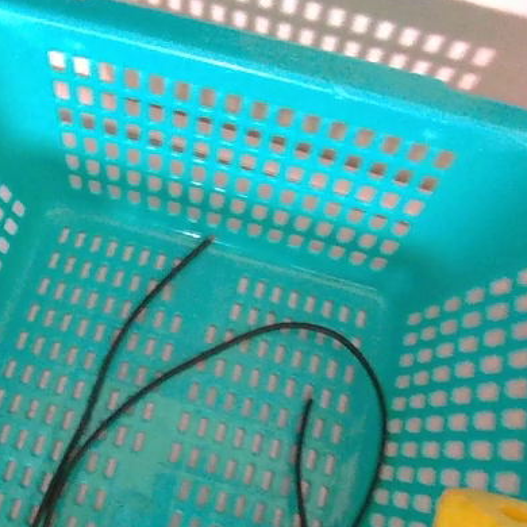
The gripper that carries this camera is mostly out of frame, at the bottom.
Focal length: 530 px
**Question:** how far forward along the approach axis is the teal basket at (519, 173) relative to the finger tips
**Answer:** Approx. 12.6 cm.

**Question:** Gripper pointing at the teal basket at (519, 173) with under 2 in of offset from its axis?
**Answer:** nope

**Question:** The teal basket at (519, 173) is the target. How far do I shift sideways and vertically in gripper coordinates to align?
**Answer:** 11.5 cm right and 3.8 cm up.

